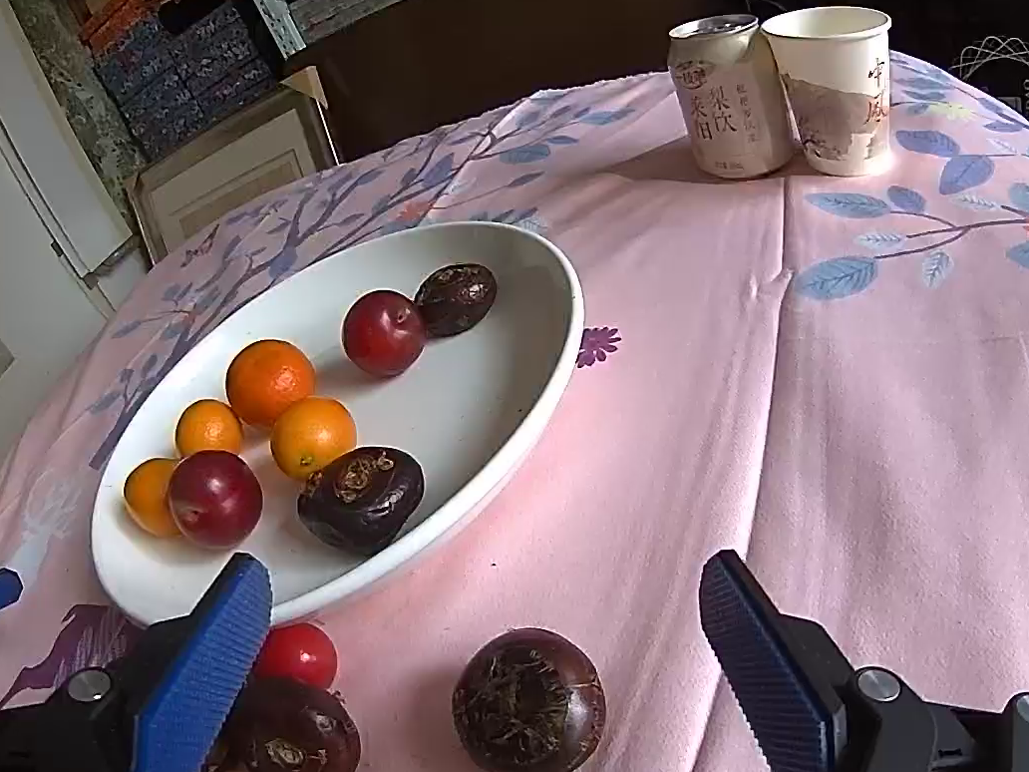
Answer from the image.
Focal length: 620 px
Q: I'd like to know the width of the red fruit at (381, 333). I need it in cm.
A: Maybe 3.8cm.
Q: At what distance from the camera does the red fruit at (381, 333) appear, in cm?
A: 27.0cm, roughly.
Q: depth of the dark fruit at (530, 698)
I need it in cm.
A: Around 13.7cm.
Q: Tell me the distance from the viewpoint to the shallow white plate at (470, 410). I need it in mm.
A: Roughly 253mm.
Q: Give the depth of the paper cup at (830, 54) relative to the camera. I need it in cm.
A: Its depth is about 23.1cm.
